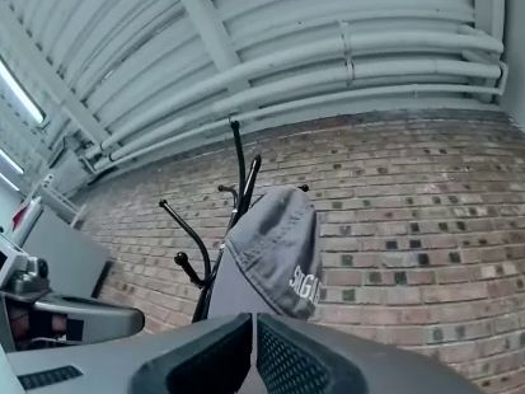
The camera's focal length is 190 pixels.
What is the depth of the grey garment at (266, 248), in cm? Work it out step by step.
Real size ≈ 10.4 cm
Edges: (225, 243), (319, 255)
Size in pixels = √((319 − 225)² + (255 − 243)²) = 95 px
Depth = focal length × real size ÷ size in pixels = 190 × 10.4 ÷ 95 = 20.8 cm
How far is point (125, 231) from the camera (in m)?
1.224
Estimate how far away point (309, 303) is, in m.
0.178
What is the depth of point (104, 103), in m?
1.658
